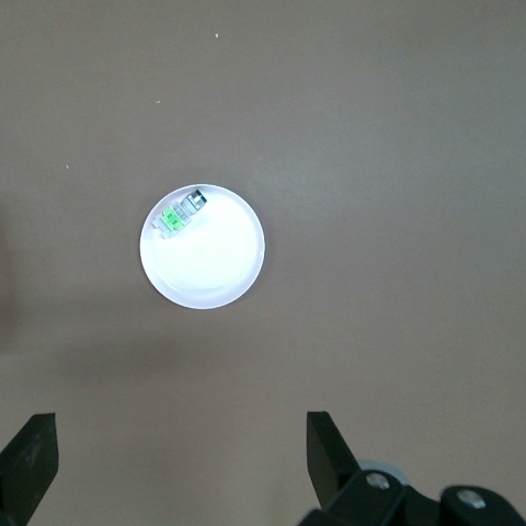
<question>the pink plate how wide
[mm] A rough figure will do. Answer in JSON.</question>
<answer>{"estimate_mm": 187}</answer>
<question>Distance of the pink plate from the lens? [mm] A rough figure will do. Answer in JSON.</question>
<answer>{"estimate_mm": 644}</answer>
